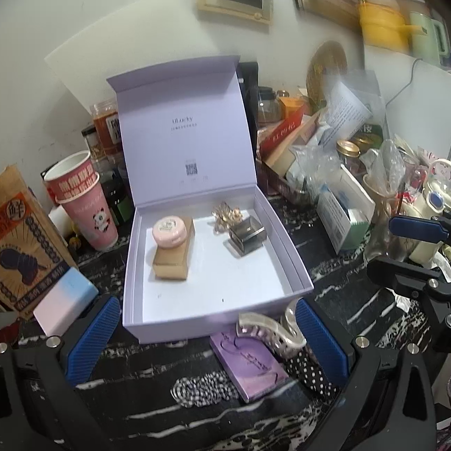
Please compute the straight-line distance between the pink round compact at <169, 230> and the lavender cardboard box at <252, 367>. (Unit: m) Round it. Leave out the unit.
0.21

Am I right that the pink round compact is wider than 0.09 metres?
No.

Figure out whether the lavender cardboard box at <252, 367> or the pink round compact is nearer the camera.
lavender cardboard box

